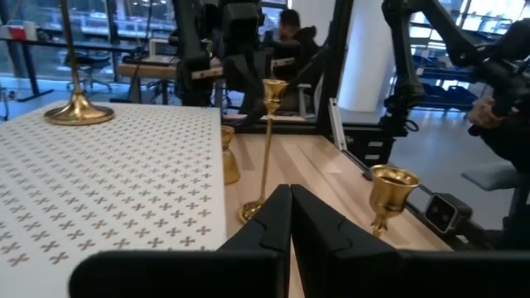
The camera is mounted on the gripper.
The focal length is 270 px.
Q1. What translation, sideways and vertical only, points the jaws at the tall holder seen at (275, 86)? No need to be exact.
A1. Pointing the fingers straight at the tall holder seen at (275, 86) calls for a shift of 0 centimeters to the left and 2 centimeters up.

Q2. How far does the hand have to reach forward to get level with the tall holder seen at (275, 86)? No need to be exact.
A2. Along the gripper's pointing direction, the tall holder seen at (275, 86) lies ahead of the fingertips by 24 centimeters.

